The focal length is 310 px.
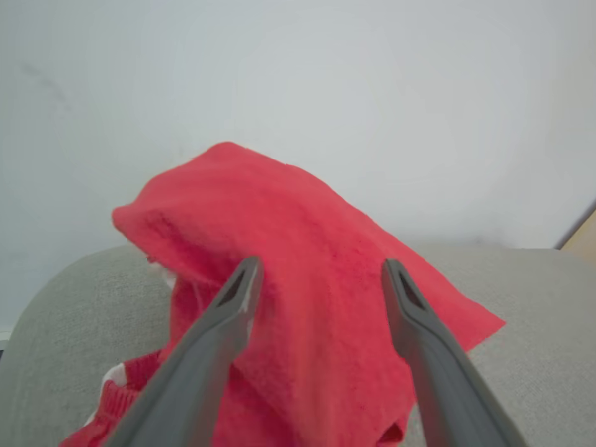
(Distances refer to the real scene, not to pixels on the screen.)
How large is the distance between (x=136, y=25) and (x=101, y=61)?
47mm

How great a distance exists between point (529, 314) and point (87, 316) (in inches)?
16.26

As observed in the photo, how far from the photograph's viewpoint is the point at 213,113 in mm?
362

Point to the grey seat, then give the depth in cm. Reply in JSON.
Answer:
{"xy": [549, 310], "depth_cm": 31.6}

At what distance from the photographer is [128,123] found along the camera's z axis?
1.122ft

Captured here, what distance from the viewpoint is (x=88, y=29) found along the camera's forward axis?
0.290m

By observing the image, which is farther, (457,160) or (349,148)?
(457,160)

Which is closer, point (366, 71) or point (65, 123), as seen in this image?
point (65, 123)

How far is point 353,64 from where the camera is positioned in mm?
376

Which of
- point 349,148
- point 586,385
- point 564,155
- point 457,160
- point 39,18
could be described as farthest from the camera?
point 564,155

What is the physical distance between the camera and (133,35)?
302 mm

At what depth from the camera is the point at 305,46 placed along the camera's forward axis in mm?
351

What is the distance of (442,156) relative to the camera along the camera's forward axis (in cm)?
50.4

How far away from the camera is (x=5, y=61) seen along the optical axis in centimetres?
28.3

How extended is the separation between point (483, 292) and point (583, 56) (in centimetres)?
46.0

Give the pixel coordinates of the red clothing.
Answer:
(301, 211)

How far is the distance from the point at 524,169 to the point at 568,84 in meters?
0.164

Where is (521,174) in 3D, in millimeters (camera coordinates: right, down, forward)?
(464, -104, 596)

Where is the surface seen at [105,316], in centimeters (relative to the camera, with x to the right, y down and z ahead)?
(-14.1, 6.9, 22.7)
